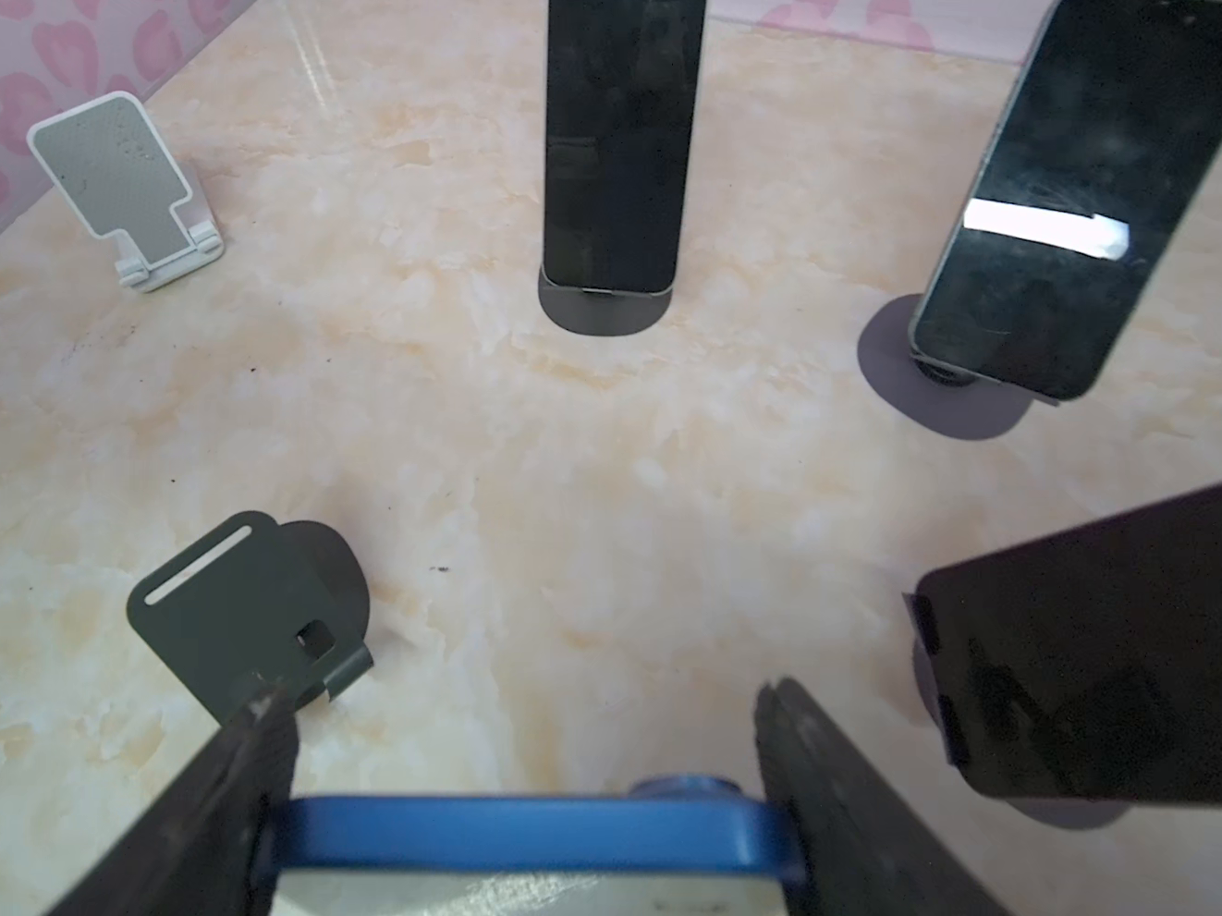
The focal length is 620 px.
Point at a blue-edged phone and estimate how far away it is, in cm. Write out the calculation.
Position in the image: (531, 842)
Edge pixels: (282, 831), (795, 839)
Span in the image = √((795 − 282)² + (839 − 831)²) = 513 px
True span ≈ 6.3 cm
Depth = focal length × true span / span in the image = 620 × 6.3 / 513 = 7.6 cm
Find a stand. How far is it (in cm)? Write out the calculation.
Position in the image: (253, 616)
Edge pixels: (179, 680), (353, 555)
Span in the image = √((353 − 179)² + (680 − 555)²) = 214 px
True span ≈ 9.2 cm
Depth = focal length × true span / span in the image = 620 × 9.2 / 214 = 26.7 cm
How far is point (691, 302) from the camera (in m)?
0.37
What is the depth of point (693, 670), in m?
0.27
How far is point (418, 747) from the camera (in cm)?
26.5
